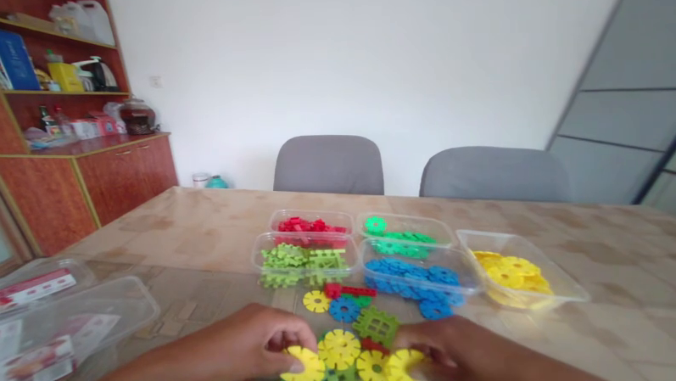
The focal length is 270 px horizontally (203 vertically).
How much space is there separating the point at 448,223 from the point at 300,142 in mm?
621

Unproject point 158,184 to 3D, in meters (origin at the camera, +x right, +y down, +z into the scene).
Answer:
(-1.184, -0.045, 1.602)

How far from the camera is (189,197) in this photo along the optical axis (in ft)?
2.226

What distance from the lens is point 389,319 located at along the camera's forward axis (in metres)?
0.378

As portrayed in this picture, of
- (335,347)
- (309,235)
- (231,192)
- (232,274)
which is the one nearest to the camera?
(335,347)

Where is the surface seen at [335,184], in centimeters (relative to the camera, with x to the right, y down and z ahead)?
(-1.6, -3.4, 103.5)

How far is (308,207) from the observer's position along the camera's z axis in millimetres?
673

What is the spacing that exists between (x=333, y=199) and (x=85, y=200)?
3.995ft

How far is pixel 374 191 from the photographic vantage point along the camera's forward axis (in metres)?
1.052

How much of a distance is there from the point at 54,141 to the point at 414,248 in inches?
69.55

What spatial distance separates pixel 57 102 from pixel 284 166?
1392 mm

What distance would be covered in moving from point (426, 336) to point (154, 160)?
1868 millimetres

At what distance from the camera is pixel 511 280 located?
428 millimetres

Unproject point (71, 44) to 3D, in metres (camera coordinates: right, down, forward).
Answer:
(-1.444, -1.053, 1.145)

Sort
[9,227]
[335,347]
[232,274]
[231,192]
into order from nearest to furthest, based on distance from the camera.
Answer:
[335,347], [232,274], [231,192], [9,227]

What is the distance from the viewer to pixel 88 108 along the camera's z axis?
132.7 centimetres

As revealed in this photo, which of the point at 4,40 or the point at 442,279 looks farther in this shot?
the point at 4,40

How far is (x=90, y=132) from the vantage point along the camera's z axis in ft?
4.374

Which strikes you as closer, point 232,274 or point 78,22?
point 232,274

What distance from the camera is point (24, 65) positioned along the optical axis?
0.884 m

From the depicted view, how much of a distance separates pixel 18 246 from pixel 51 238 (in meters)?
0.173

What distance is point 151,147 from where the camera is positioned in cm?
151.2

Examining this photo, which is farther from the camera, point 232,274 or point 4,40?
point 4,40
